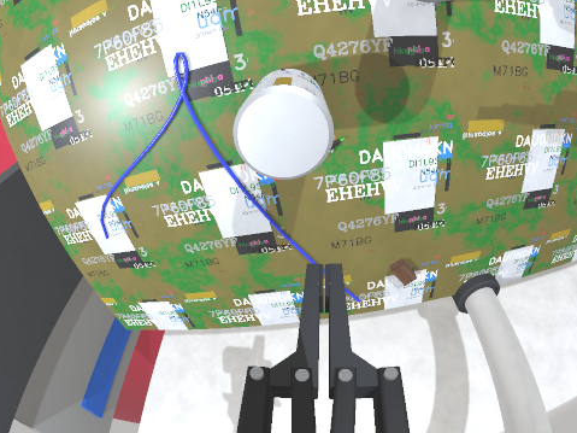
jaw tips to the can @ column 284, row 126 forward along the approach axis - 10.8 centimetres
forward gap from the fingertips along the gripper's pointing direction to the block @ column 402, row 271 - 20.2 centimetres
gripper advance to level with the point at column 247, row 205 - 20.7 centimetres
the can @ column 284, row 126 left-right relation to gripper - left
